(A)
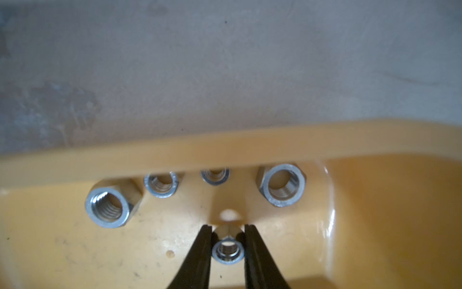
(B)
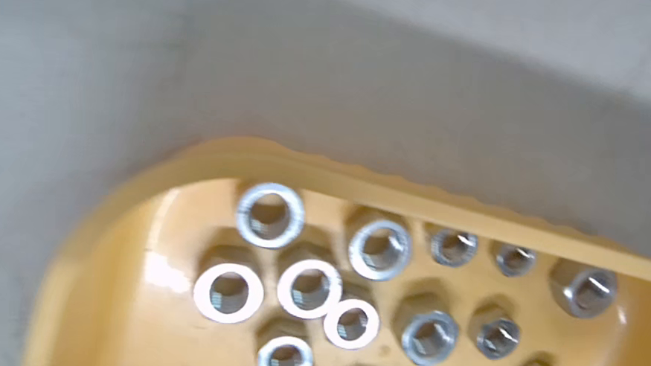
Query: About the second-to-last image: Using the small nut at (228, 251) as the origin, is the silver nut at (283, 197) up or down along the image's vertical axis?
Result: Up
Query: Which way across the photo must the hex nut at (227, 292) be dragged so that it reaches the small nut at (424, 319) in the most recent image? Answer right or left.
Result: Right
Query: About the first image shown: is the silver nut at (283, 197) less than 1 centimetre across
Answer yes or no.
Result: No
